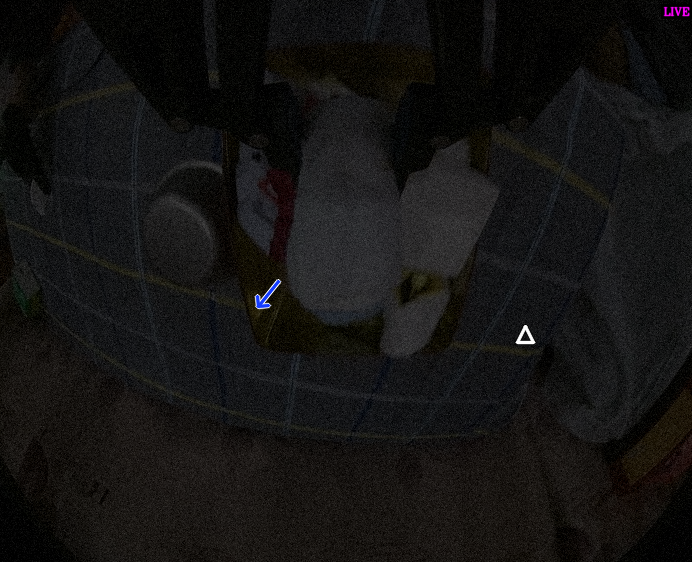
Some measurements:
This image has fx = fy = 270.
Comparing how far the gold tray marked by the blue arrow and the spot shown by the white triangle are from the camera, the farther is the spot shown by the white triangle.
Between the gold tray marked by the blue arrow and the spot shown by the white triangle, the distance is three hundred fifteen millimetres.
